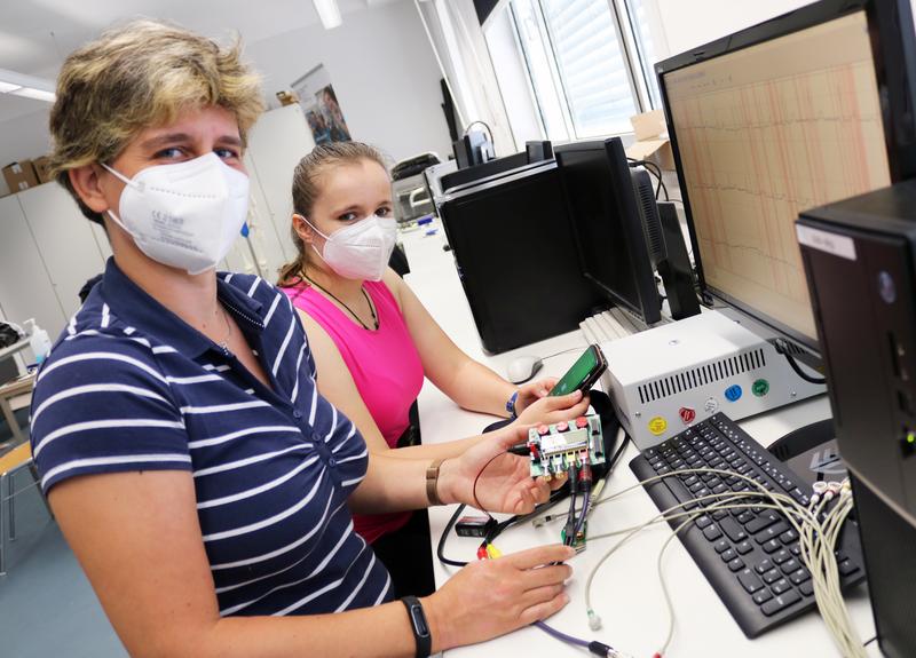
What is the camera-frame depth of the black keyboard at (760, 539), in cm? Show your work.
Edges: (688, 427), (813, 609)
True size across the view ≈ 23.3 cm
Apparent size = √((813 − 688)² + (609 − 427)²) = 221 px
Focal length ≈ 700 px
Distance from the camera = focal length × true size ÷ apparent size = 700 × 23.3 ÷ 221 = 73.8 cm
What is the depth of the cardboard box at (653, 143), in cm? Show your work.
Edges: (662, 110), (662, 170)
True size across the view ≈ 17.0 cm
Apparent size = 170 − 110 = 60 px
Distance from the camera = focal length × true size ÷ apparent size = 700 × 17.0 ÷ 60 = 198.3 cm
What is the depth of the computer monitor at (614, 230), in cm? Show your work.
Edges: (597, 139), (643, 322)
True size across the view ≈ 37.7 cm
Apparent size = √((643 − 597)² + (322 − 139)²) = 189 px
Distance from the camera = focal length × true size ÷ apparent size = 700 × 37.7 ÷ 189 = 139.6 cm
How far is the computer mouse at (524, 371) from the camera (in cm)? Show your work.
Edges: (506, 366), (543, 366)
True size across the view ≈ 8.2 cm
Apparent size = 543 − 506 = 37 px
Distance from the camera = focal length × true size ÷ apparent size = 700 × 8.2 ÷ 37 = 155.1 cm
